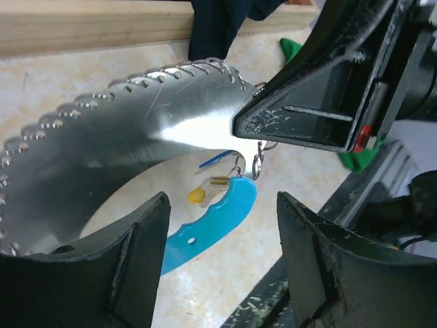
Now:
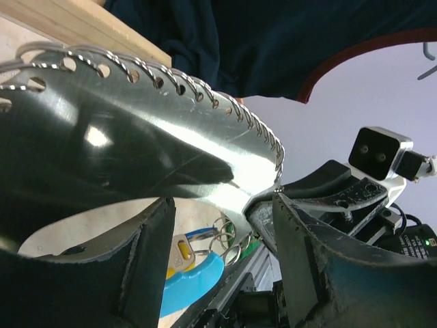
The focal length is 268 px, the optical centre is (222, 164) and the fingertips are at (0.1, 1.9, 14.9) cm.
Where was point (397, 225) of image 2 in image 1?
out of view
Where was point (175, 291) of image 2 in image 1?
[216, 220]
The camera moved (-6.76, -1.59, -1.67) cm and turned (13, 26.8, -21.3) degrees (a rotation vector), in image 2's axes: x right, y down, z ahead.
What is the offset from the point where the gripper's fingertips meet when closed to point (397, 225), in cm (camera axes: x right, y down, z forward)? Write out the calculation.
Same point in image 1: out of view, so can't triangulate
Depth by eye ~ 20.4 cm
Right of the camera ~ 13.5 cm
Down from the camera ~ 4.7 cm
Offset = (right, down, depth) - fingertips = (13.5, 4.7, 20.4) - (0.1, 1.9, 14.9) = (13.4, 2.8, 5.5) cm
Would closing now pinch that exact spot? no
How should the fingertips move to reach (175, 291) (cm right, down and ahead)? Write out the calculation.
Same point in image 1: (216, 220)
Lens distortion: small
Corrected for the turn = (216, 220) rotated by (-13, -26.8, 21.3) degrees = (35, 268)
Disparity in x = 35 - 175 = -140 px
Pixels from centre = 35 - 222 = -187 px
Depth = (focal length * move right - pixels from centre * move ahead) / disparity = (268 * (-6.76) - (-187) * (-1.67)) / (-140) = (-1811.68 - 312.29) / (-140) = -2123.97 / (-140) = 15.2 cm
Right of the camera = (x - centre x) * depth / focal length = (175 - 222) * 15.2 / 268 = -2.7 cm
Down from the camera = (y - centre y) * depth / focal length = (291 - 164) * 15.2 / 268 = 7.2 cm
Offset = (right, down, depth) - fingertips = (-2.7, 7.2, 15.2) - (0.1, 1.9, 14.9) = (-2.8, 5.3, 0.3) cm
Would closing now pinch that exact spot? no
